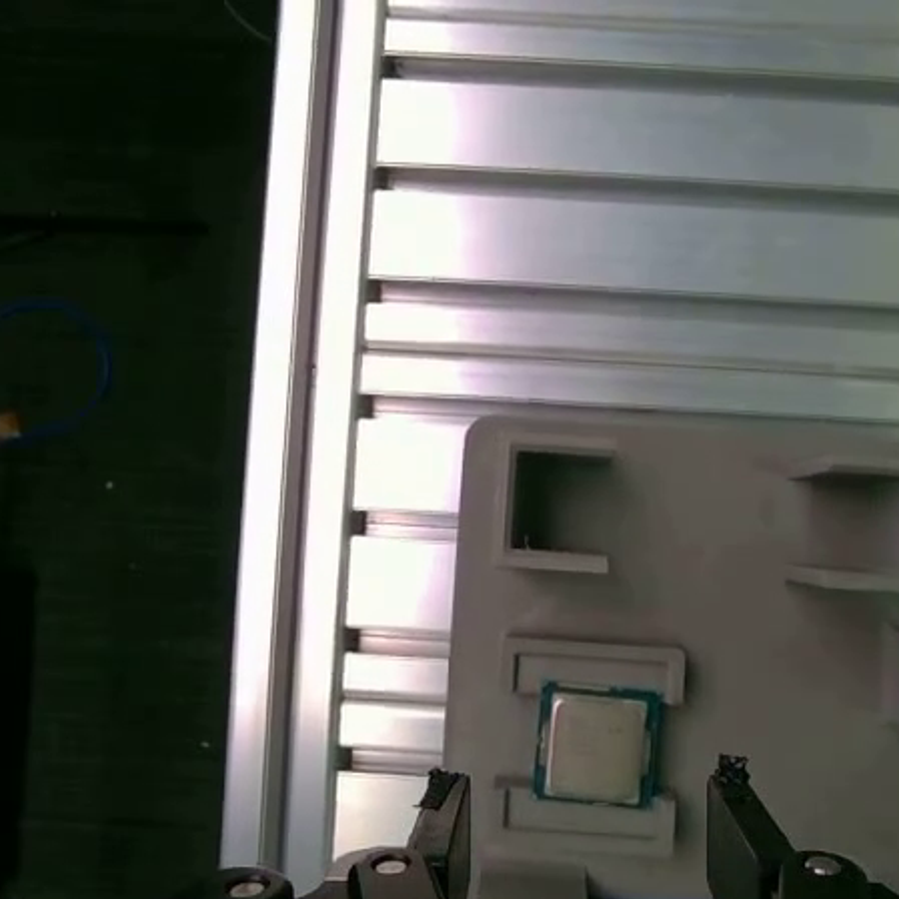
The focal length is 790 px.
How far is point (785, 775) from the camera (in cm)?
25.9
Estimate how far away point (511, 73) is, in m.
0.28
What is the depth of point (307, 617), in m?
0.27
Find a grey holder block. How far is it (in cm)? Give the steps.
Pixel: (533, 659)
Edges: (502, 665), (684, 675)
Apparent span = sqrt((684 - 502)^2 + (675 - 665)^2) = 182 px
Actual span: about 5.7 cm
Depth = focal length * actual span / apparent span = 790 * 5.7 / 182 = 24.7 cm
